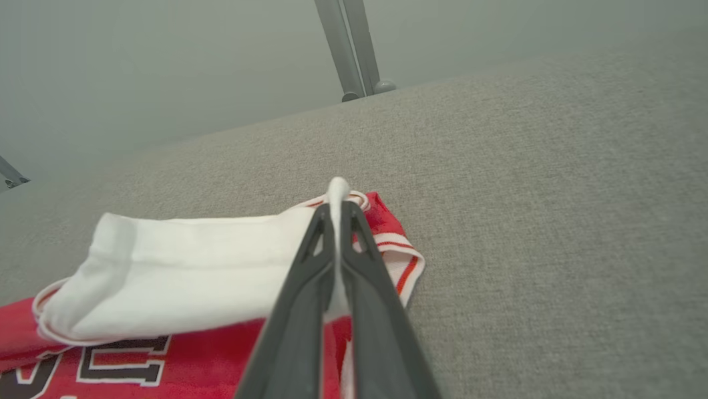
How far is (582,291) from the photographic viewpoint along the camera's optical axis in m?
0.145

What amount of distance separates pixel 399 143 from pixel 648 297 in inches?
6.34

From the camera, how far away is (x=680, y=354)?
0.123 meters

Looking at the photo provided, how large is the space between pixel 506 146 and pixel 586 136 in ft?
0.148

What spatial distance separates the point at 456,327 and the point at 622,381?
0.187 ft

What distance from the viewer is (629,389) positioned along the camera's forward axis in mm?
120

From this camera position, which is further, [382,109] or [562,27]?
[562,27]

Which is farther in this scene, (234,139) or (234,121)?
(234,121)

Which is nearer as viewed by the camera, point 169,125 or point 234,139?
point 234,139

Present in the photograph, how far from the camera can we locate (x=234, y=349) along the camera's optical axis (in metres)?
0.154

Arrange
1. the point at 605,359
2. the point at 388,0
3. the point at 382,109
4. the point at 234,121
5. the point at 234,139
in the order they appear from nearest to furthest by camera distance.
the point at 605,359
the point at 382,109
the point at 234,139
the point at 388,0
the point at 234,121

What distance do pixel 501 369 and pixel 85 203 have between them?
1.269 feet

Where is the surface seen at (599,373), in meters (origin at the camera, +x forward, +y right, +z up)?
(0.125, 0.088, -0.063)

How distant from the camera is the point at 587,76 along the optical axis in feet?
0.853

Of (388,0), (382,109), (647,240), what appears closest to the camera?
(647,240)

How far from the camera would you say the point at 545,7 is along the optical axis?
1.687 feet

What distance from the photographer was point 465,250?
170mm

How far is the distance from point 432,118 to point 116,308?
0.780 ft

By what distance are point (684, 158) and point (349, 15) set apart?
0.496 m

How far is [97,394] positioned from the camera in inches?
6.27

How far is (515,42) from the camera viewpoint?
556 mm

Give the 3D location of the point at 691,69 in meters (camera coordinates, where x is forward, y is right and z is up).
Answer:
(0.238, 0.240, 0.093)

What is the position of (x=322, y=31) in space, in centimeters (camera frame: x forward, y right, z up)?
(55.5, -5.5, 29.2)
